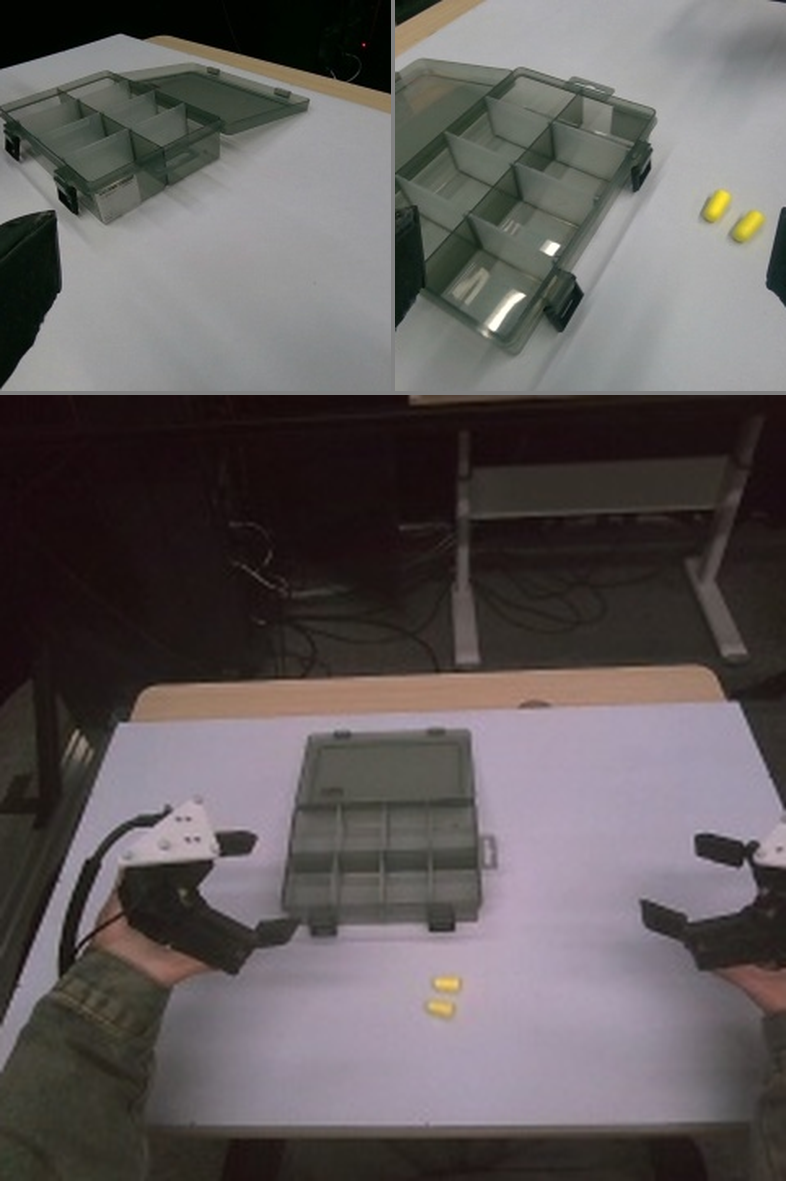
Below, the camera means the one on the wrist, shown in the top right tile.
the point at (664, 343) distance from lens: 20.5 centimeters
the point at (503, 176) distance from lens: 22.9 centimeters
the point at (529, 364) distance from lens: 19.4 centimeters
the point at (418, 160) distance from lens: 24.0 centimeters
the point at (594, 111) distance from lens: 29.6 centimeters
